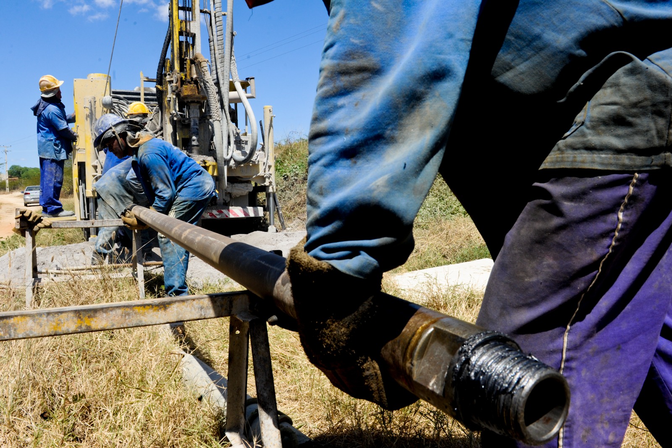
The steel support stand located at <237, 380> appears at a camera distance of 10.5 ft.
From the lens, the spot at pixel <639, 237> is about 8.1 ft away.
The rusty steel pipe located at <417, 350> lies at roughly 7.2 ft from the camera.
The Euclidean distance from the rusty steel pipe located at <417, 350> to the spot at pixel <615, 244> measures 2.4 ft.
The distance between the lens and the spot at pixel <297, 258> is 7.5 ft.
